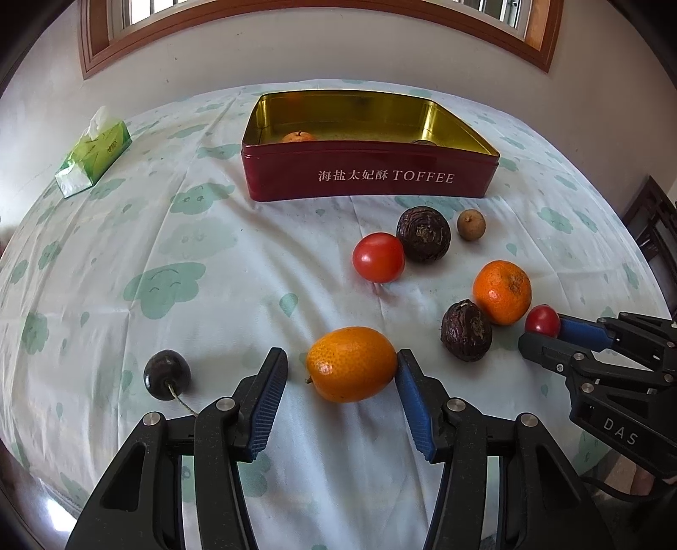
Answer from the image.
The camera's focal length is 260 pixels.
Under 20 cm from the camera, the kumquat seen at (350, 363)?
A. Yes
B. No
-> A
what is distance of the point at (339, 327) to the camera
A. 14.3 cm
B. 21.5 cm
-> A
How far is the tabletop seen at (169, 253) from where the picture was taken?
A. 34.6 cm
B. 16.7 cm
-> B
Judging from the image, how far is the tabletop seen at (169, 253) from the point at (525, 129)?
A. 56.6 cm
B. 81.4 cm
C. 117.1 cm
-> B
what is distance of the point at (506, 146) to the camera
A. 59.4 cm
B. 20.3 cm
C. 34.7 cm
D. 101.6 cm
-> C
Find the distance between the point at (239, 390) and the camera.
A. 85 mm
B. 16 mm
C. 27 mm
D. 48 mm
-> A
